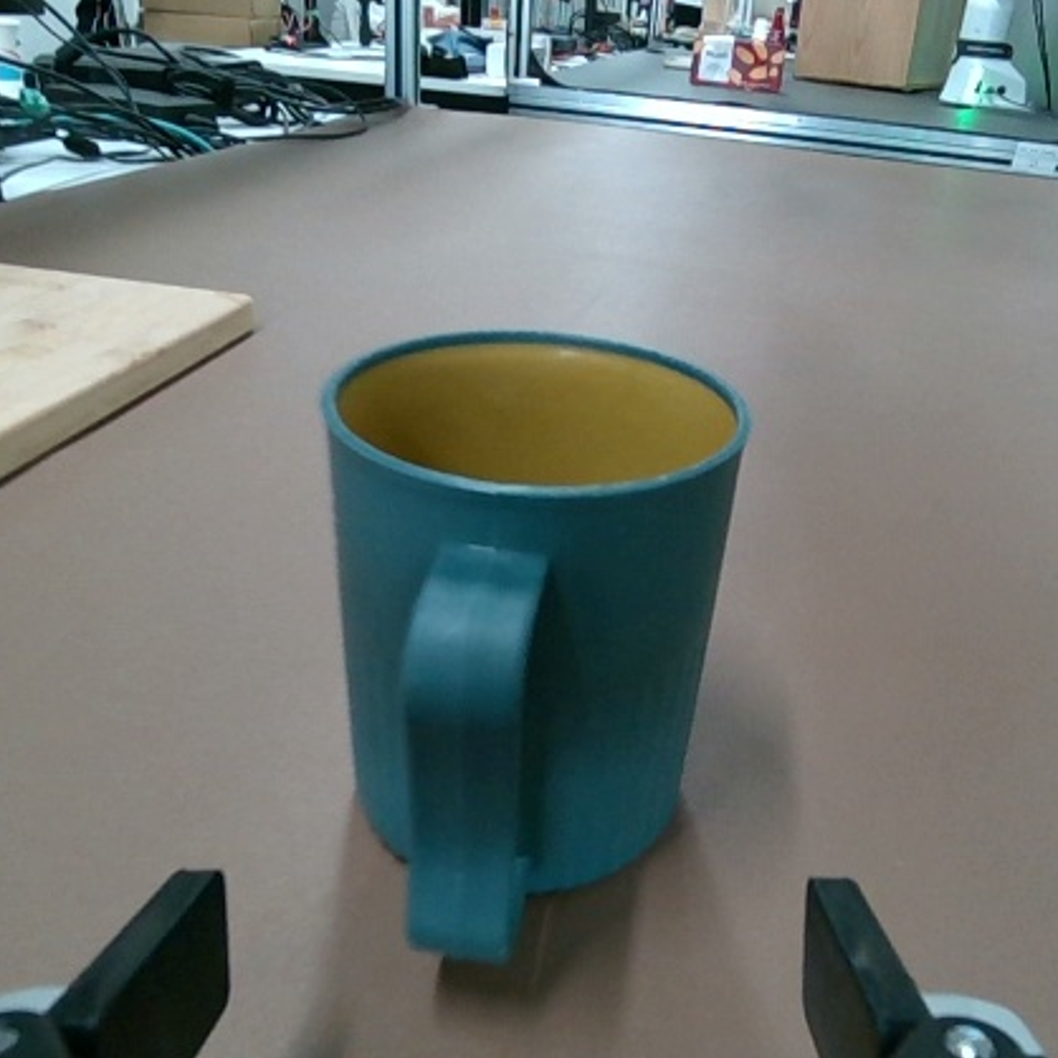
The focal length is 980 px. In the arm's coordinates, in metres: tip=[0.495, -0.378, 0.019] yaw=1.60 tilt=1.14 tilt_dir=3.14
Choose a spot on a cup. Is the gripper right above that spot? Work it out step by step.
Cup: at (532, 618)
Spot straight below the gripper: (520, 892)
Offset right in the picture ≈ -0.001 m
Offset up in the picture ≈ 0.008 m
Picture right, in the arm's axes = (cos(yaw), sin(yaw)) = (cos(1.60), sin(1.60)) = (-0.029, 1.000)
Picture up, in the arm's axes = (-sin(yaw), cos(yaw)) = (-1.000, -0.029)
Move = offset right · picture right + offset up · picture up = -0.001 · (-0.029, 1.000) + 0.008 · (-1.000, -0.029) = (-0.008, -0.001) m
Goal = tip + move = (0.495, -0.378) + (-0.008, -0.001) = (0.487, -0.379) m
Distance to move = √((-0.008)² + (-0.001)²) = 0.008 m
Lined up (within 0.02 m)? 0.008 < 0.02, so yes
